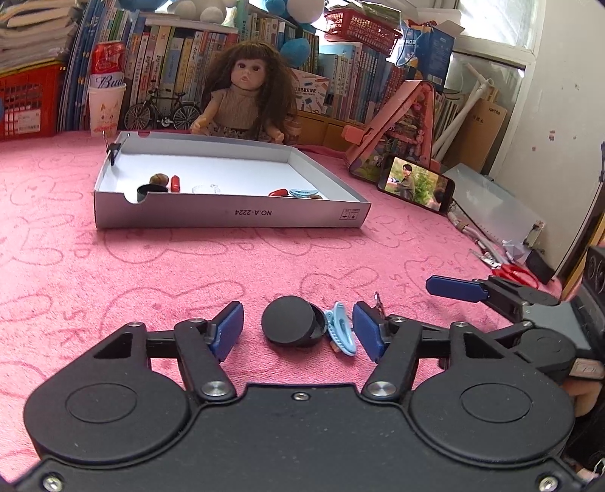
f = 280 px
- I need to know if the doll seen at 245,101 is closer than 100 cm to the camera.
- Yes
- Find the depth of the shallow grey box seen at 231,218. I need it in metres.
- 0.257 m
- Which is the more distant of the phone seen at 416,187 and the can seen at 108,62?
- The phone
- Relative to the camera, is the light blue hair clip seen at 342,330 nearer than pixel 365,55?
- Yes
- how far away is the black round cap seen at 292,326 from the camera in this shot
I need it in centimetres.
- 16.2 cm
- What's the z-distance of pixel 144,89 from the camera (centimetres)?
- 46.6 cm
